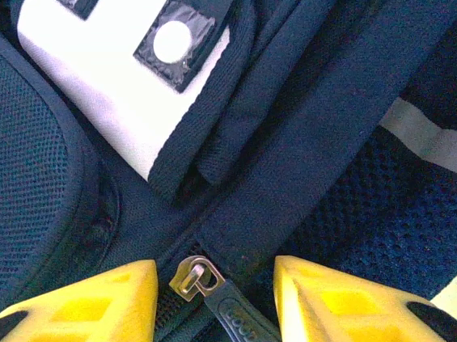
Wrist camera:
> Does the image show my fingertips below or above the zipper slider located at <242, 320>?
above
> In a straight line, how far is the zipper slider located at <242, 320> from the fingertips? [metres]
0.016 meters
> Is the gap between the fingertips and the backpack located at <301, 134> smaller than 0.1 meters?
yes
